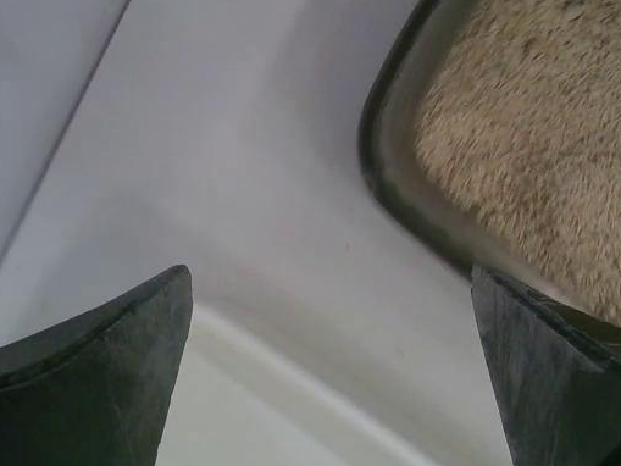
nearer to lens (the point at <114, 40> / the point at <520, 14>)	the point at <520, 14>
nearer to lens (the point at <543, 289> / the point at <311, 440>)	the point at <543, 289>
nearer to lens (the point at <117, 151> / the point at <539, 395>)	the point at <539, 395>
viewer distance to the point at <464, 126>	13.0 inches
